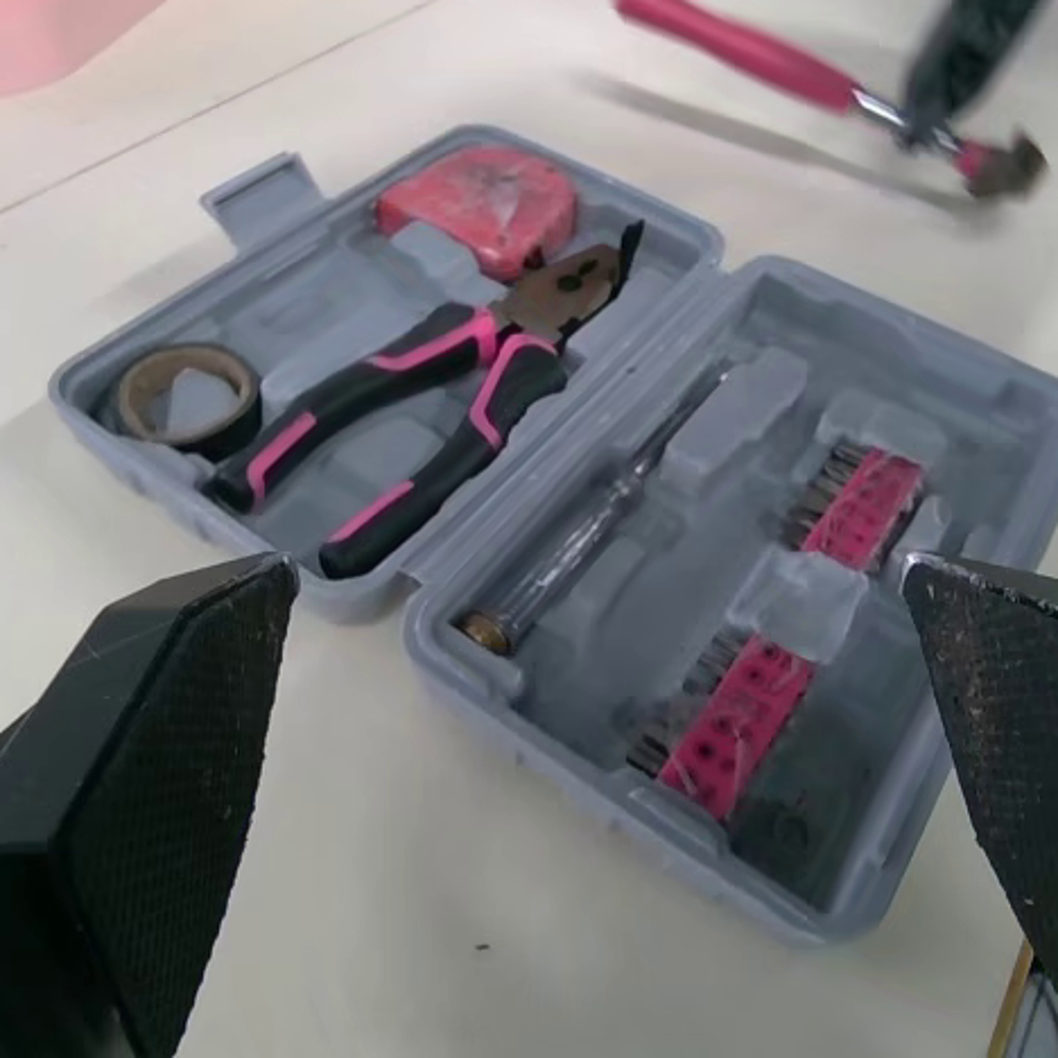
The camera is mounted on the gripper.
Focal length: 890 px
The tape roll seen at (148, 378) is roughly 43 millimeters across.
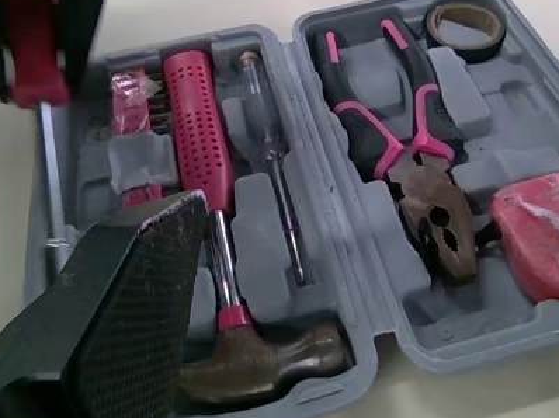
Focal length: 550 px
The pink perforated handle seen at (204, 164) is roughly 22 millimeters across.
